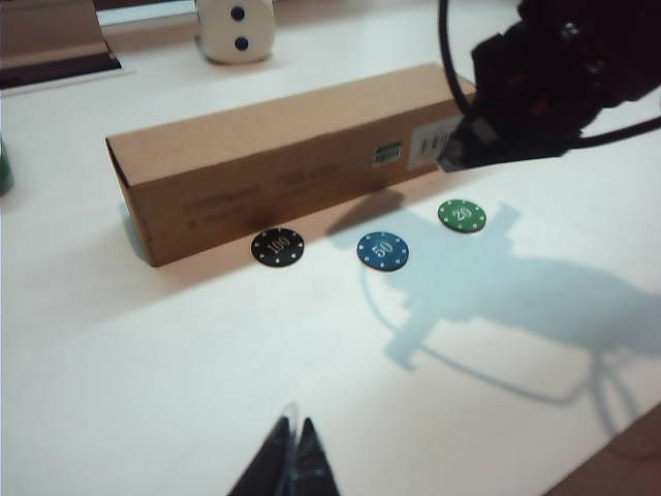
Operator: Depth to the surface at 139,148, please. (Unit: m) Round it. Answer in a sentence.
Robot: From the viewpoint of this photo, the surface at 139,148 is 0.31 m away.
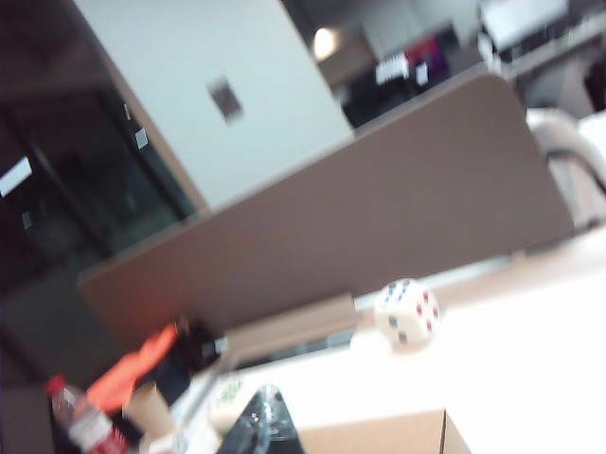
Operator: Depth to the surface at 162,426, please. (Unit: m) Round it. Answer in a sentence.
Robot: From the viewpoint of this photo, the surface at 162,426 is 0.86 m away.
